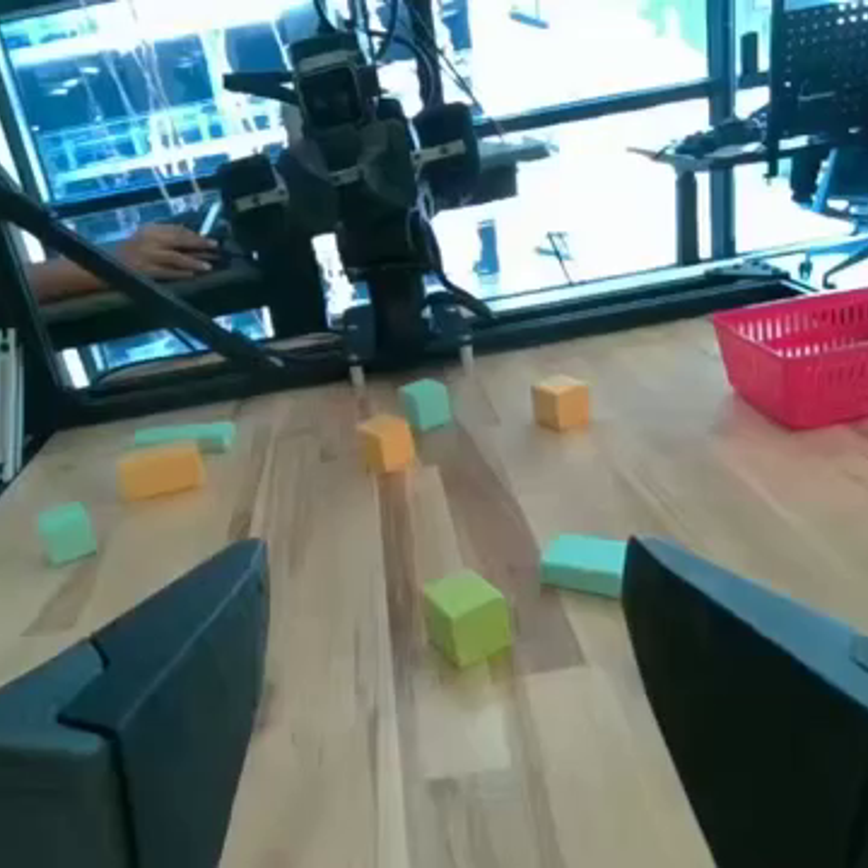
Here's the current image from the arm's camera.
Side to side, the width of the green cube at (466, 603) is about 39mm.
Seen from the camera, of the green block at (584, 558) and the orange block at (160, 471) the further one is the orange block.
